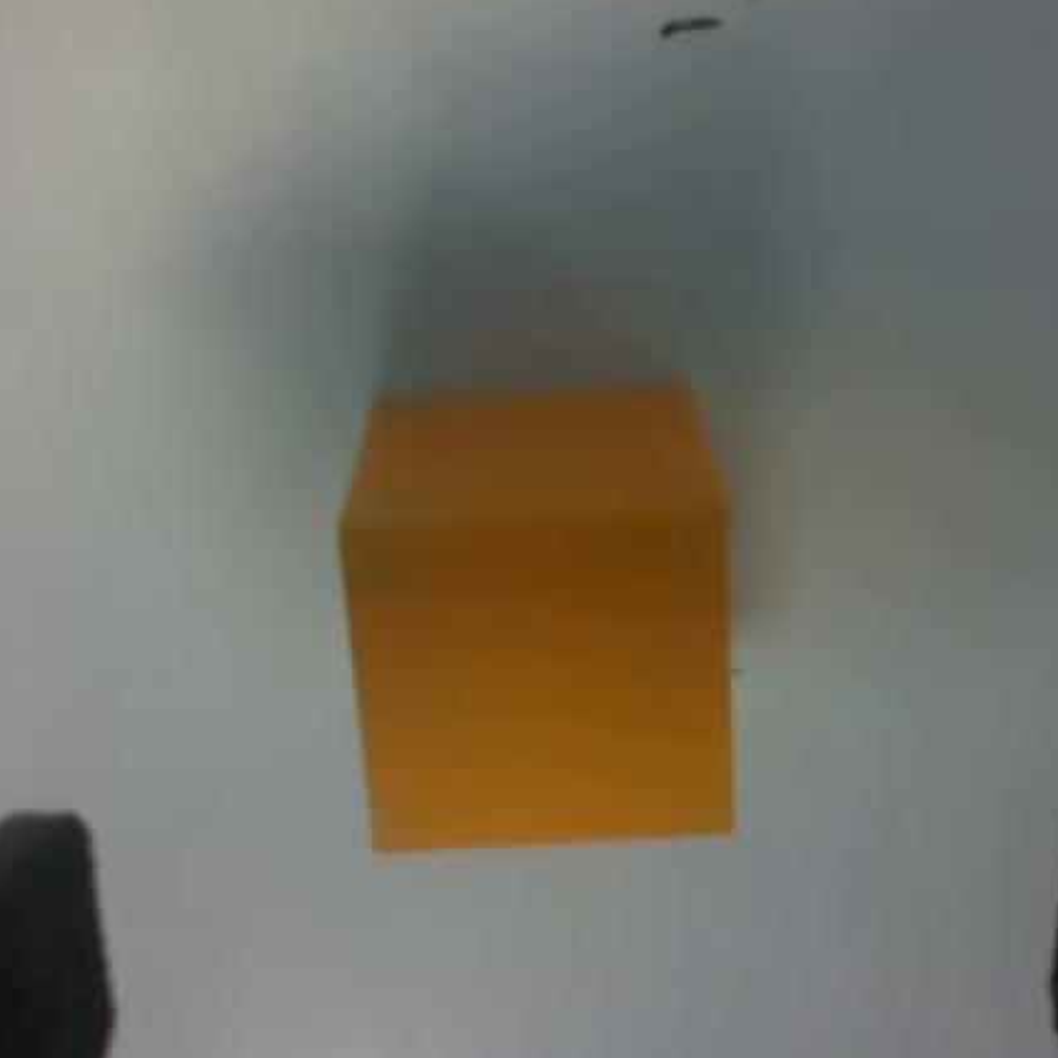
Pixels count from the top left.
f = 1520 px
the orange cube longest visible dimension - 6 centimetres
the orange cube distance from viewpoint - 16 centimetres
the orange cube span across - 4 centimetres
